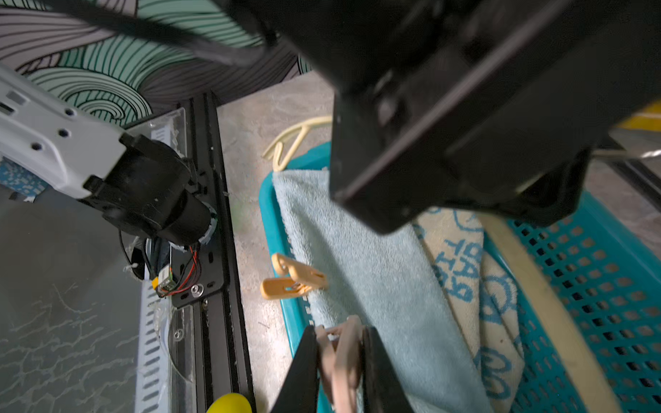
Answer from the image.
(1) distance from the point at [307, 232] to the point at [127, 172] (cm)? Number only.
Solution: 18.0
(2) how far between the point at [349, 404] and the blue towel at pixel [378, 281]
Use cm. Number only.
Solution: 16.3
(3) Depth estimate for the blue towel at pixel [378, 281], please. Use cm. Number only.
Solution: 22.4
